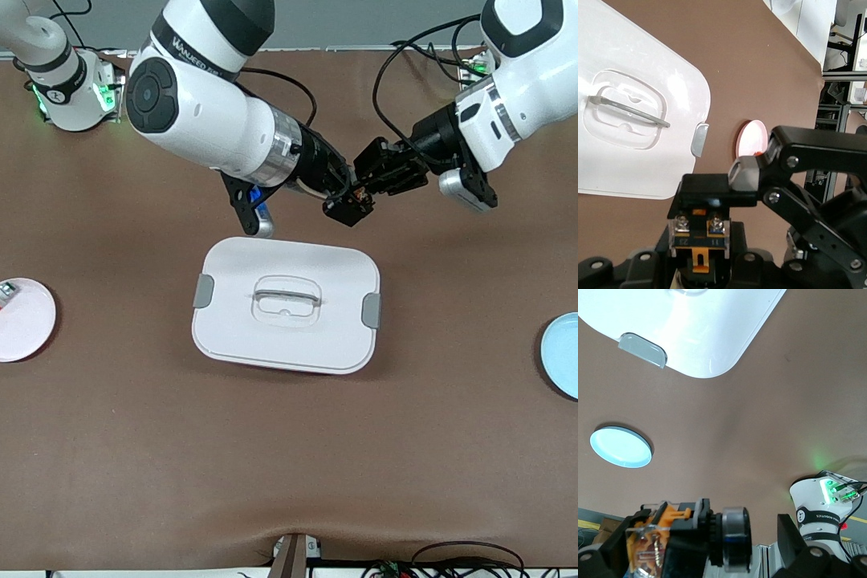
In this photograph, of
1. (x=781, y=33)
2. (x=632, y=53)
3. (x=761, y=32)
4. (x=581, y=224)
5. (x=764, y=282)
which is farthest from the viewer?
(x=781, y=33)

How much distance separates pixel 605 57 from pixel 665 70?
9.8 cm

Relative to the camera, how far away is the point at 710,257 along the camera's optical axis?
0.397 ft

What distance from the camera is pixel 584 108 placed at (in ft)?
1.049

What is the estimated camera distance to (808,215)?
133mm

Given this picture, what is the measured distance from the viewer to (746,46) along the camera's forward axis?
817 millimetres

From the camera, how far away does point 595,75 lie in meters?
0.324

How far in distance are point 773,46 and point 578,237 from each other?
825 mm

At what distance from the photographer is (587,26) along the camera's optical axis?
0.308 metres

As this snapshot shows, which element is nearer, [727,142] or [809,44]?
[727,142]

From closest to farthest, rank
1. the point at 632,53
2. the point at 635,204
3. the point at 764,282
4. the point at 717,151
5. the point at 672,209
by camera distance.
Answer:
the point at 764,282
the point at 672,209
the point at 632,53
the point at 635,204
the point at 717,151

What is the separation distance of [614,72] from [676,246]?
292 mm

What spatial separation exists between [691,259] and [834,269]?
8.1 centimetres

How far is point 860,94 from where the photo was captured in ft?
6.467

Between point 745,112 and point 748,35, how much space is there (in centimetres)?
23.7

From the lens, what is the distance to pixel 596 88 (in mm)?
328

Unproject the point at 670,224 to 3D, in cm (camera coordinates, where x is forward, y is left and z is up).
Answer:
(12.1, 2.4, -3.6)

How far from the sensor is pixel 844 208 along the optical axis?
14.2 centimetres

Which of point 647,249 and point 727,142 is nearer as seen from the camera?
point 647,249

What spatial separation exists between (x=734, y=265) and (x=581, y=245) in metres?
0.488

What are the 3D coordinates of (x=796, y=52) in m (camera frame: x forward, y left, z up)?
(1.097, -0.305, 0.379)

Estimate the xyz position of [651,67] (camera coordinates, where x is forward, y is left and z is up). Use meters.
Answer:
(0.387, 0.104, 0.112)

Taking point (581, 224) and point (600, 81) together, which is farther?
point (581, 224)
